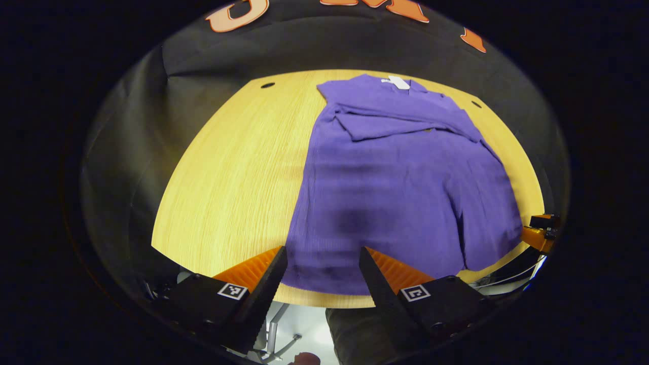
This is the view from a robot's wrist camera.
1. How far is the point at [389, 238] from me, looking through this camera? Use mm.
167 millimetres from the camera.
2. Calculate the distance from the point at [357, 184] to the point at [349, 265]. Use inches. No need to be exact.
Somewhere around 5 inches.
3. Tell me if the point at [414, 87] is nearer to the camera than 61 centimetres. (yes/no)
yes
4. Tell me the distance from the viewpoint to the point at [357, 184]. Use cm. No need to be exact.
The depth is 21 centimetres.
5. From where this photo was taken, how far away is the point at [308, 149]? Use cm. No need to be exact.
Approximately 26 centimetres.
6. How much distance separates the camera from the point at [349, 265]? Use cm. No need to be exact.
Maybe 16 centimetres.
